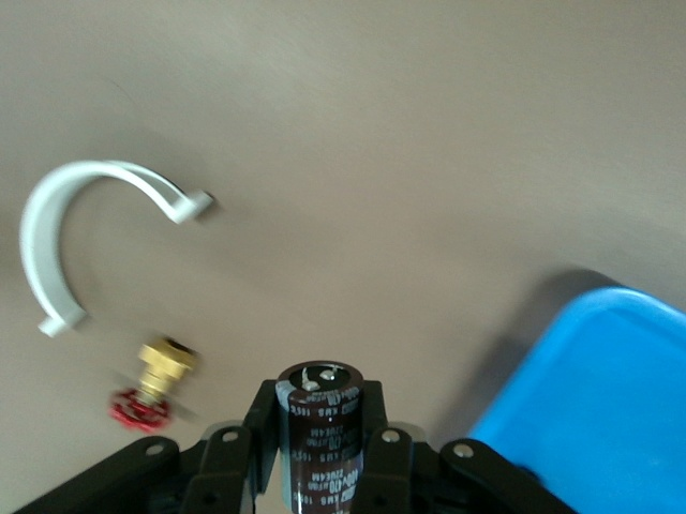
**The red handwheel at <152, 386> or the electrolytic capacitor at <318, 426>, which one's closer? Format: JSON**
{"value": "electrolytic capacitor"}

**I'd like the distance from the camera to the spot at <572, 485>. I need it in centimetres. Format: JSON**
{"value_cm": 33.0}

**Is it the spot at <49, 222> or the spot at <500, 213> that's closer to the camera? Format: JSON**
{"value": "spot at <500, 213>"}

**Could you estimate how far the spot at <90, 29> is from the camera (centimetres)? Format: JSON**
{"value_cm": 31.3}

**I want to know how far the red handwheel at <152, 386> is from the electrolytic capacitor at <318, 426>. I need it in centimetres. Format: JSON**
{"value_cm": 27.3}

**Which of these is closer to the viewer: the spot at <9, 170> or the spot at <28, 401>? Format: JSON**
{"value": "spot at <9, 170>"}

